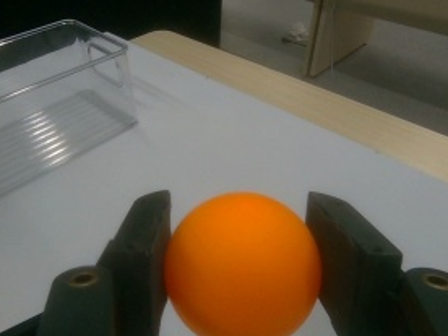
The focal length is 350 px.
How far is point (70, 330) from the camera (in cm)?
5.4
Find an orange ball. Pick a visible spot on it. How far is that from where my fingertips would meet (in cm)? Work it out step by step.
Where the fingertips would meet: pixel (233, 215), depth ≈ 11.2 cm
Orange ball: pixel (242, 260), depth ≈ 7.4 cm
Forward = object depth − fingertip depth = 7.4 − 11.2 = -3.8 cm
Right of the fingertips ≈ -0.1 cm
Down from the fingertips ≈ 0.7 cm
Distance = √(forward² + right² + down²) = √((-3.8)² + (-0.1)² + 0.7²) = 3.9 cm
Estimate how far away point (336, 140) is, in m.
0.311
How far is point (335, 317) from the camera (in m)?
0.078
